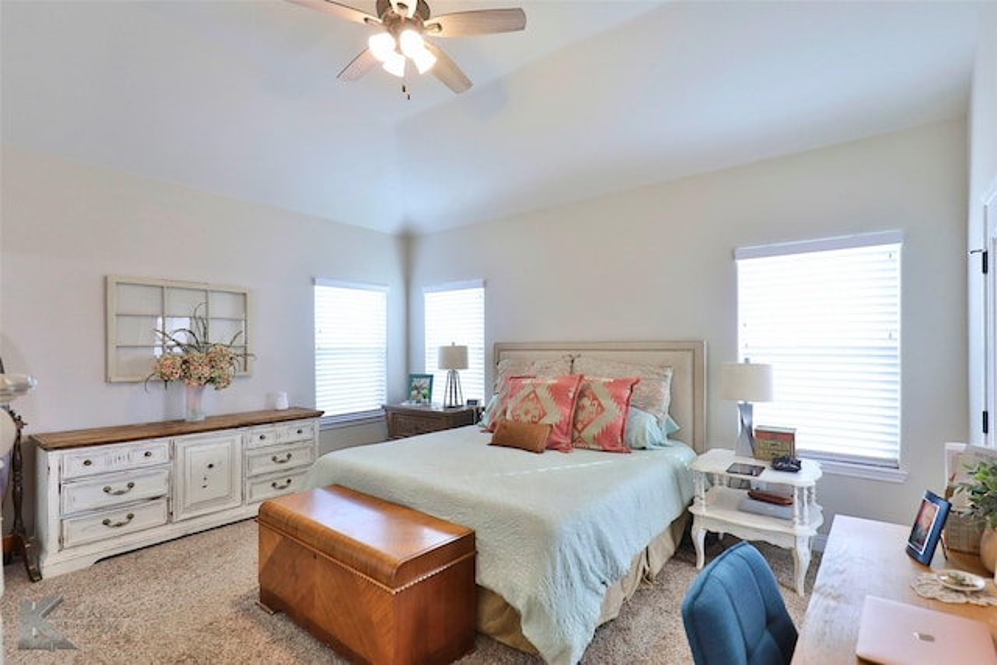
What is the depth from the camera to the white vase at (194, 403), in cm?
380.3
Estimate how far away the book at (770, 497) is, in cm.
302.0
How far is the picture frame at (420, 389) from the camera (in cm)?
519.5
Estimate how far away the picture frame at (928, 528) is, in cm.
152.3
